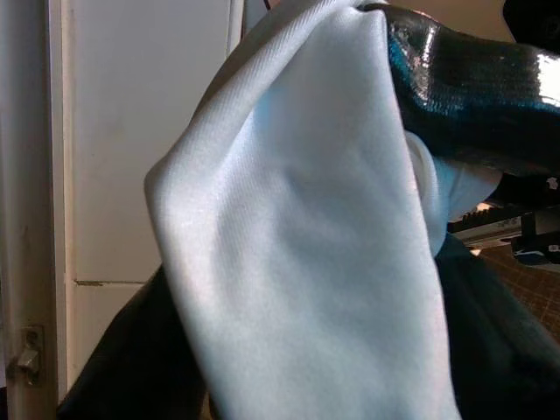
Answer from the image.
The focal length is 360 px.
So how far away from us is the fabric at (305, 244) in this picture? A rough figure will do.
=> Around 0.06m.
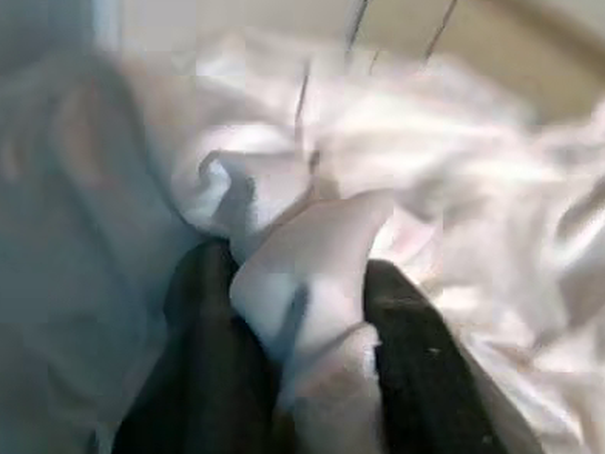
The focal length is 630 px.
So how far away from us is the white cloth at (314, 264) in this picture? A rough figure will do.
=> Around 0.07m.
